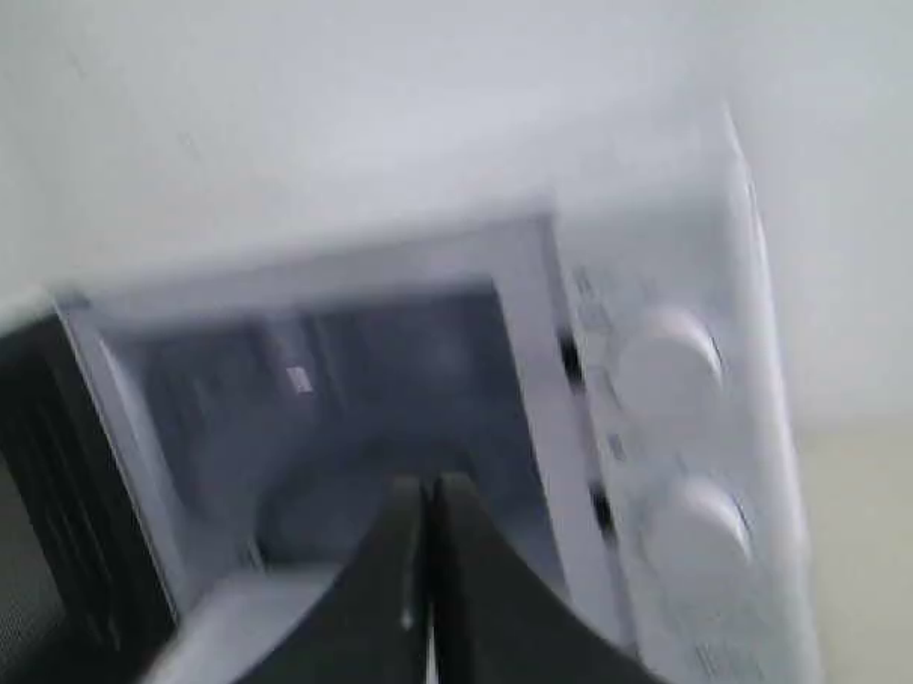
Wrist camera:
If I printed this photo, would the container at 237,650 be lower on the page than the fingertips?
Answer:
yes
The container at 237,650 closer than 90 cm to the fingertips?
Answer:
yes
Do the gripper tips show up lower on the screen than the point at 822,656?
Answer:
no
